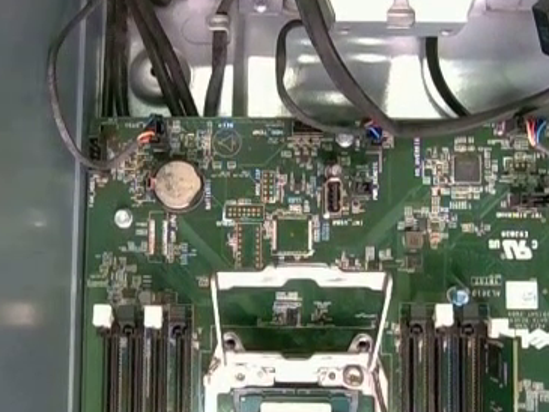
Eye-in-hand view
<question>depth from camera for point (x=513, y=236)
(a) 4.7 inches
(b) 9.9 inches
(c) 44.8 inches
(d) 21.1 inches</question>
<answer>b</answer>
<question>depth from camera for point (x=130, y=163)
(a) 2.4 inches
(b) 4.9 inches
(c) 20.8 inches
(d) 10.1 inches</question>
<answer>d</answer>
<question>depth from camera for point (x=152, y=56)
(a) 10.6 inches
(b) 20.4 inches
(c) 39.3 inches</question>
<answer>a</answer>
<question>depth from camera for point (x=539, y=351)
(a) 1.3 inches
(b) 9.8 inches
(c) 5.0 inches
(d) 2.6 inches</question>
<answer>b</answer>
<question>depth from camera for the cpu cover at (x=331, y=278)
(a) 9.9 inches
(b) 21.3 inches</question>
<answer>a</answer>
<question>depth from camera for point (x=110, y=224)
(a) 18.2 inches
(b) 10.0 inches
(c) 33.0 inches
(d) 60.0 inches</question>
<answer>b</answer>
